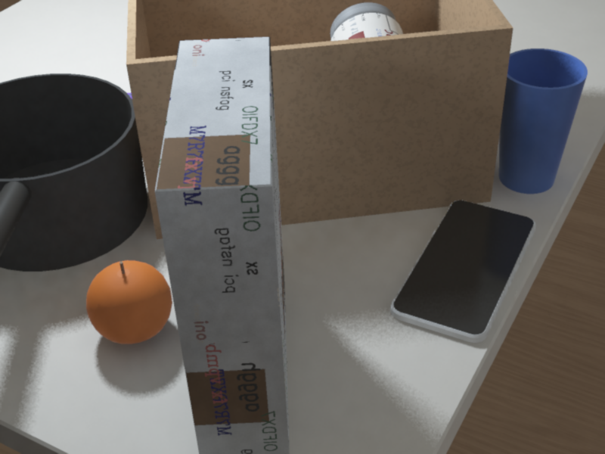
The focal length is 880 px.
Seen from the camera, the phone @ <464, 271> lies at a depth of 70.8 cm.
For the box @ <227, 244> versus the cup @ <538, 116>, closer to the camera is the box.
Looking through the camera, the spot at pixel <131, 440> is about 59.7 cm away.
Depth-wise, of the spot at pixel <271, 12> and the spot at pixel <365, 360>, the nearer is the spot at pixel <365, 360>.
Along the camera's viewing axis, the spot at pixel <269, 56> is 55.4 cm out.
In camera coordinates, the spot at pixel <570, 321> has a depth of 196.0 cm.
